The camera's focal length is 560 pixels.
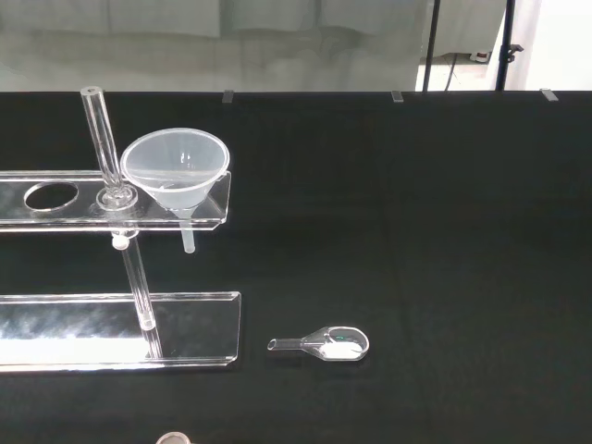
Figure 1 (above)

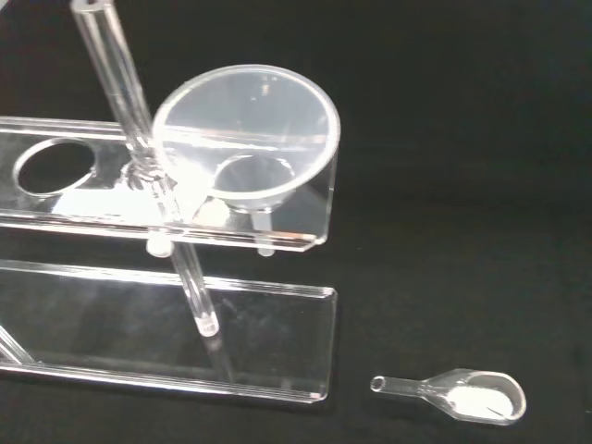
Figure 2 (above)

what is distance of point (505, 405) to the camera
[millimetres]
405 mm
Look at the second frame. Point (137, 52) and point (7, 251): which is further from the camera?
point (137, 52)
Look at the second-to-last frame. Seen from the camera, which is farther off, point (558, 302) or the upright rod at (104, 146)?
point (558, 302)
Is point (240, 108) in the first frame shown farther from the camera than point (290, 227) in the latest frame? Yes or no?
yes
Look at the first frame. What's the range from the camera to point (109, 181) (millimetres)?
496 mm
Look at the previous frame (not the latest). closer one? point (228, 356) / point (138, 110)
point (228, 356)
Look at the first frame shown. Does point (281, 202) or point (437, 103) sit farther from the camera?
point (437, 103)
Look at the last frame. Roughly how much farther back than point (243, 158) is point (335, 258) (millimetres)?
190 mm
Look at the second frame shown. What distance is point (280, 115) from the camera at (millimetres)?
311 mm
